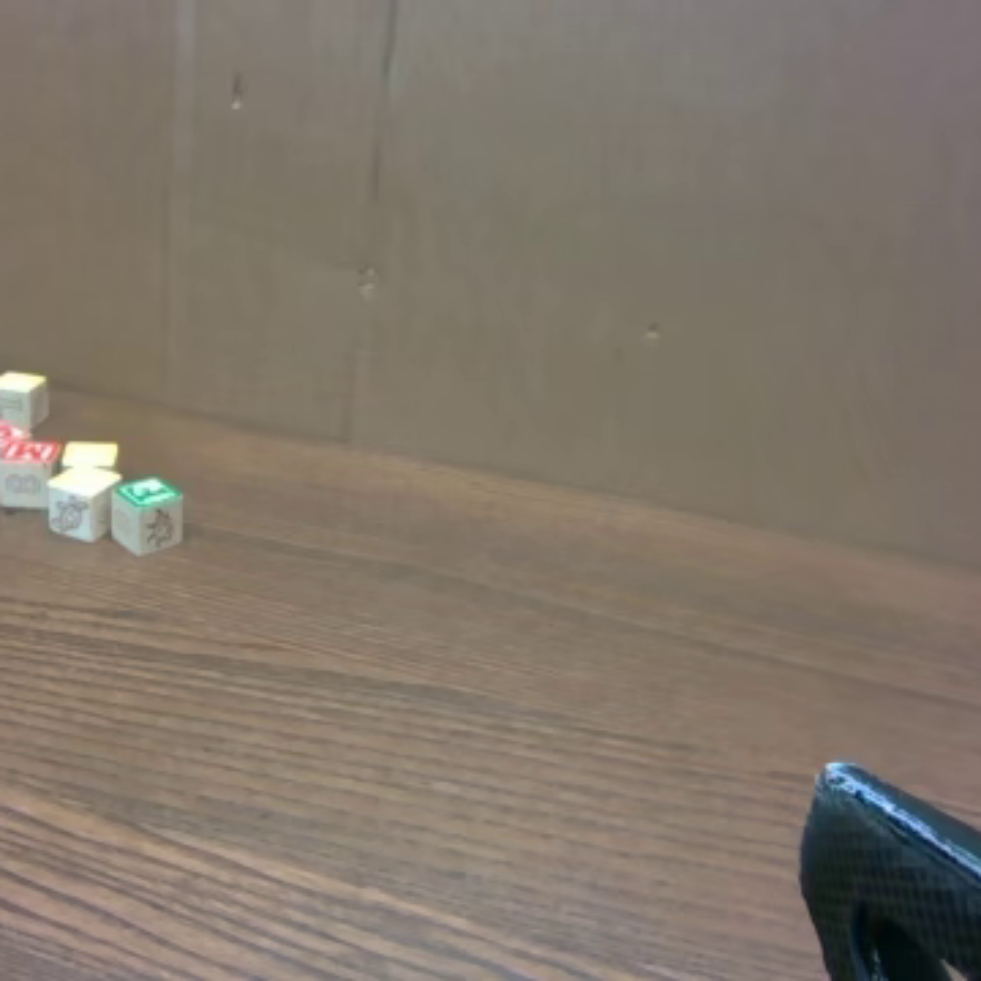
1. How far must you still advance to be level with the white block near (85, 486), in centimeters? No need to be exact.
37 cm
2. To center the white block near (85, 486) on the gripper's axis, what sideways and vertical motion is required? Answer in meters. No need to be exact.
0.16 m left, 0.13 m down
